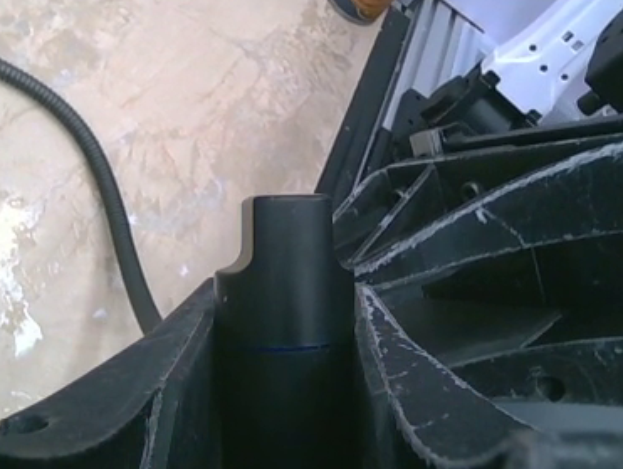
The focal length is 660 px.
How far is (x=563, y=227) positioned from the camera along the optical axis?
0.162 m

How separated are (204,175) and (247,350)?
0.441 metres

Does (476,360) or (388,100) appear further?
(388,100)

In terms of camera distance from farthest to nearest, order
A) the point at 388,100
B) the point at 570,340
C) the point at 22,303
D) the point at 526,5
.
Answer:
the point at 526,5
the point at 388,100
the point at 22,303
the point at 570,340

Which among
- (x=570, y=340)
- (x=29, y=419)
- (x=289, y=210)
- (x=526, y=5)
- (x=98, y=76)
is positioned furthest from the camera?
(x=526, y=5)

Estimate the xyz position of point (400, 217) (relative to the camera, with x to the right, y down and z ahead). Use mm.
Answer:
(27, -5, 195)

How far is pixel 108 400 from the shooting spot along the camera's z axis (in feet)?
0.266

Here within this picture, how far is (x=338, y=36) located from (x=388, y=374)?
65.5cm

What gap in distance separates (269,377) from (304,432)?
10 millimetres

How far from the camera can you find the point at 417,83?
73.1 cm

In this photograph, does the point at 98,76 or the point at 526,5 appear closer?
the point at 98,76

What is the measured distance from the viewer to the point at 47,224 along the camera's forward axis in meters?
0.456

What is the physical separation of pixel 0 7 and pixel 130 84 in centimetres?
11.4

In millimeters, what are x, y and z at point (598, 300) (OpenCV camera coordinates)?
(80, 18, 182)

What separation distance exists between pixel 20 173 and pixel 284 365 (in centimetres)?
41.0

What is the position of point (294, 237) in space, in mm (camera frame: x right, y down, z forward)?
(-3, 0, 108)

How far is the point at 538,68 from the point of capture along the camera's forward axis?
506 millimetres

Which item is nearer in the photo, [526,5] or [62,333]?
[62,333]

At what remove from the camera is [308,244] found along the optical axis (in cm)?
10.9

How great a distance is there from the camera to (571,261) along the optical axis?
0.605ft

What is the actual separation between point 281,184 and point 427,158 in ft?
1.218

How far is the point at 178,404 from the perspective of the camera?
0.085 meters

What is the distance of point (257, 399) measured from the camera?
10.9 centimetres
